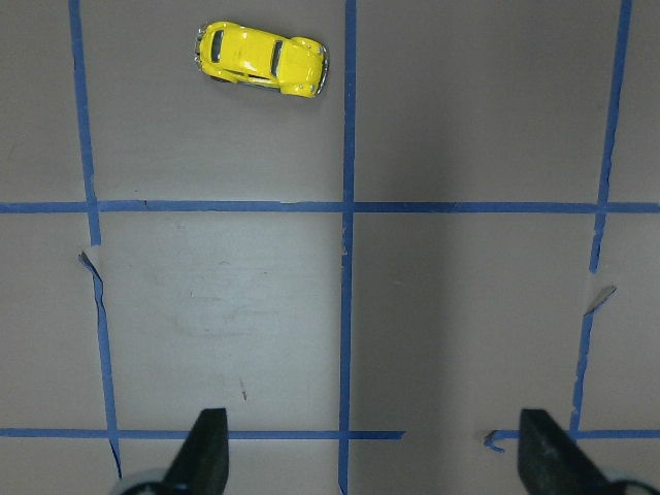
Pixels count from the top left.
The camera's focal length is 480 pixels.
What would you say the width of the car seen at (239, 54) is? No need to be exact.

44 mm.

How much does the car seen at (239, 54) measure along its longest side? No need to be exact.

116 mm.

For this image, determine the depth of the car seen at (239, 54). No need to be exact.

402 mm.

